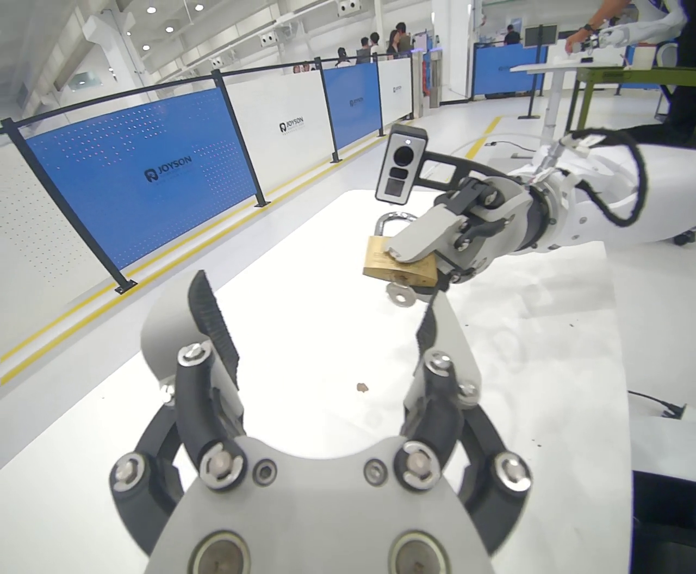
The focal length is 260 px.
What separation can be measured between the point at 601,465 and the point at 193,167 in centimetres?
249.2

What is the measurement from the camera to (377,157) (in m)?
3.32

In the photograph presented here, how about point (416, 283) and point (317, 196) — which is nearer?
point (416, 283)

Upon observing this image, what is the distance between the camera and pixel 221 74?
201.7cm

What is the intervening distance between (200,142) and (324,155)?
1619 mm

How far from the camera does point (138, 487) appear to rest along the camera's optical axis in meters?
0.06

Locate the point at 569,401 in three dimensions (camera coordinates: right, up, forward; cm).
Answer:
(23.6, -11.0, 24.0)

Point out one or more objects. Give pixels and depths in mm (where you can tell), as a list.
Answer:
- brass padlock [399,264]: 159 mm
- silver key [402,294]: 160 mm
- silver shackle [388,224]

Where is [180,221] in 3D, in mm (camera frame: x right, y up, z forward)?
(-1189, 549, 2044)

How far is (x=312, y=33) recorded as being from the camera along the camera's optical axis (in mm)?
4671

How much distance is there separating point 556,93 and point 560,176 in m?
2.29

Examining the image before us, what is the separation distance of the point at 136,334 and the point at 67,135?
122.8cm

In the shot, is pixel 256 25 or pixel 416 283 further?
pixel 256 25

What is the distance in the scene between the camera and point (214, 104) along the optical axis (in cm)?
200.9

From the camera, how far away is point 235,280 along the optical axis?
529 mm

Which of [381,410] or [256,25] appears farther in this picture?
[256,25]

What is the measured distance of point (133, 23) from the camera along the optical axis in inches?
136.69

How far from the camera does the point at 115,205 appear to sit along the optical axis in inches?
65.52
